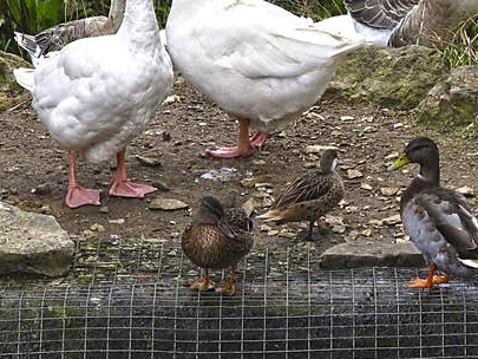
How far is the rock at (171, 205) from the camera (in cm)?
703.5
